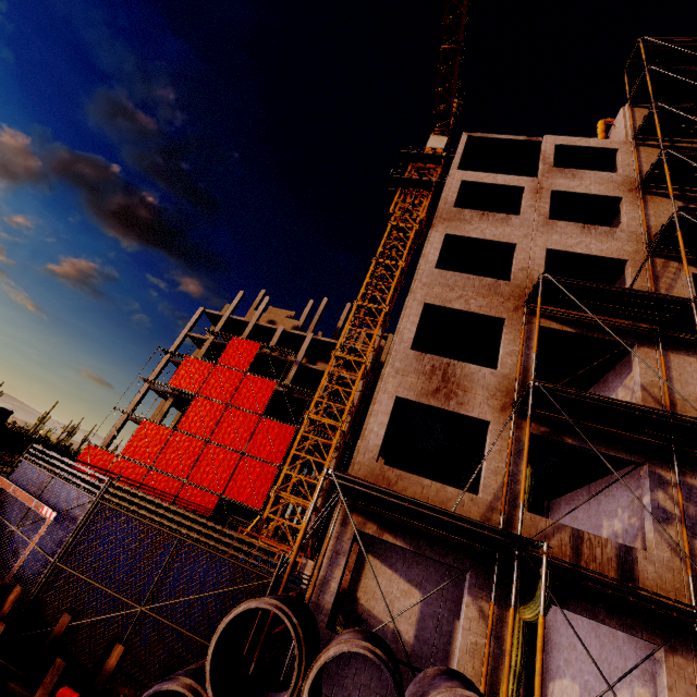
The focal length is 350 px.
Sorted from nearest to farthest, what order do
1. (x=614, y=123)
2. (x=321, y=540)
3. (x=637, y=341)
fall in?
(x=637, y=341) → (x=614, y=123) → (x=321, y=540)

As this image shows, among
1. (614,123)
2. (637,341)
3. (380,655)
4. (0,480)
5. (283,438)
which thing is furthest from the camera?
(283,438)

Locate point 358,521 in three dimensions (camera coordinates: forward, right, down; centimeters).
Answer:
(926, 27, 459)

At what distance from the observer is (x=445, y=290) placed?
43.6ft

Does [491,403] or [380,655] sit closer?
[380,655]

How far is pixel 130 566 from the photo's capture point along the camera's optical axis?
6254 mm

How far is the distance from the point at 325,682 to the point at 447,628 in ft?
29.0

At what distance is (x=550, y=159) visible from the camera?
17.2 metres

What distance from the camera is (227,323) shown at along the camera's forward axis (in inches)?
1882

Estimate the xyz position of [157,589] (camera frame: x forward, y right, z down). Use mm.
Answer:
(6023, -3303, 4169)

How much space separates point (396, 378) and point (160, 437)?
32156mm

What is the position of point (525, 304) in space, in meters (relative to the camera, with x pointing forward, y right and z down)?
(12.24, 6.22, -1.55)

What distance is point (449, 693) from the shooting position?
3971 mm

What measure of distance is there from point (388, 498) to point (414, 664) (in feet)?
39.5

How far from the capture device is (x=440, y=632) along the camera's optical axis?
1403 cm

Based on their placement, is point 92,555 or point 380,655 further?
point 92,555

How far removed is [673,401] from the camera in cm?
1020

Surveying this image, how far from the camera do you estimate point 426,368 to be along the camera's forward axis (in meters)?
11.5

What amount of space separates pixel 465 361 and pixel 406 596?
1044 cm

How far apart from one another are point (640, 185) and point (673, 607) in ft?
52.8

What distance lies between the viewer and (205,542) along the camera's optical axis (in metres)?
19.2

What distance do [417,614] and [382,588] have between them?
1646 mm
